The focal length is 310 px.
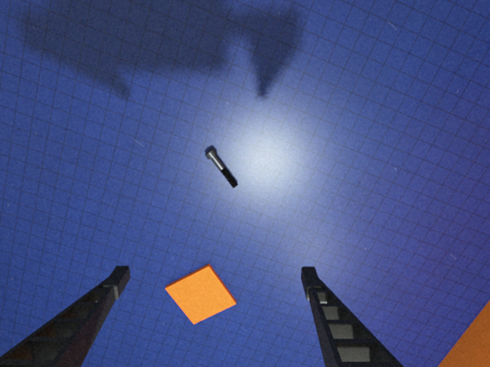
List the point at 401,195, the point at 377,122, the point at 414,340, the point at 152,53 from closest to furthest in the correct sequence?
the point at 152,53
the point at 377,122
the point at 401,195
the point at 414,340

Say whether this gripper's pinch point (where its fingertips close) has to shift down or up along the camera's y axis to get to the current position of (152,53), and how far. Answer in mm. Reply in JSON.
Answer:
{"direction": "up", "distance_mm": 175}

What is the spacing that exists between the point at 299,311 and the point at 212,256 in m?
0.14

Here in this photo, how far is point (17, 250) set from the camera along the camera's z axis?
39.0cm

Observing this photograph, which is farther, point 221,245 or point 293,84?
point 221,245

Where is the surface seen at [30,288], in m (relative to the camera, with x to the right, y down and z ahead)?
(-0.279, 0.137, 0.408)

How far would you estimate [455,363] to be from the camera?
559mm

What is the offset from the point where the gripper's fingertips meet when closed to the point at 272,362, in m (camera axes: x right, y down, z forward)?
(0.054, 0.210, 0.288)

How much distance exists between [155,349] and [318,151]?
354mm

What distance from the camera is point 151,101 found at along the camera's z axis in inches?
12.98

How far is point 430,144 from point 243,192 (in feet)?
0.70

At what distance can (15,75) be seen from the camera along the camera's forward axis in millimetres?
322

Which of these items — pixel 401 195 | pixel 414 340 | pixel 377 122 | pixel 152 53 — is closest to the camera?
pixel 152 53

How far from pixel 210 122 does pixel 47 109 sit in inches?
6.80

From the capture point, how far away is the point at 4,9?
0.30 meters

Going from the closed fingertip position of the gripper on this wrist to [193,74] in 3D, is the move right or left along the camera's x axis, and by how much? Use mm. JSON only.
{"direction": "left", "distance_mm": 38}

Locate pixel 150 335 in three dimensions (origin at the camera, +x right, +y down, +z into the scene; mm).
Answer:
(-132, 211, 434)

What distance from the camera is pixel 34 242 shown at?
1.266ft

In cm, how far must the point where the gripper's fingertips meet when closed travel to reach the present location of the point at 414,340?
40.9

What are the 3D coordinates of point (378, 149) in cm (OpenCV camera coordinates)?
(14.7, -3.8, 34.6)

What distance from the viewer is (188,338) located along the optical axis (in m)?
0.44

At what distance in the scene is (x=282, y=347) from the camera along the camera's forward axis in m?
0.44

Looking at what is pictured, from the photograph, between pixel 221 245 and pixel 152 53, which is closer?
pixel 152 53

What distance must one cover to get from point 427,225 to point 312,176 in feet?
0.51

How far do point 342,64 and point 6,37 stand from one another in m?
0.33

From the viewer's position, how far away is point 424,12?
11.88 inches

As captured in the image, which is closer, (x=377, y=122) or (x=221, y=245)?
(x=377, y=122)
